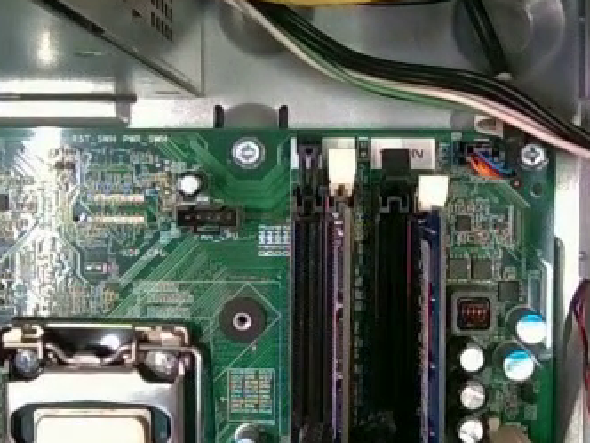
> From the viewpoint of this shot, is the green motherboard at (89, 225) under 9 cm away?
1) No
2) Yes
1) No
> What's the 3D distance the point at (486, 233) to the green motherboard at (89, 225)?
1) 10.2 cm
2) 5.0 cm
1) 10.2 cm
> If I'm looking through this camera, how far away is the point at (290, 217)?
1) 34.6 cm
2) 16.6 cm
2) 16.6 cm
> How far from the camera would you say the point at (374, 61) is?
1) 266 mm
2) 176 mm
2) 176 mm
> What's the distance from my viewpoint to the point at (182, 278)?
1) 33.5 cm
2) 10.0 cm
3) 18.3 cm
3) 18.3 cm
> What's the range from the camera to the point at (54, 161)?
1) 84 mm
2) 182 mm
2) 182 mm
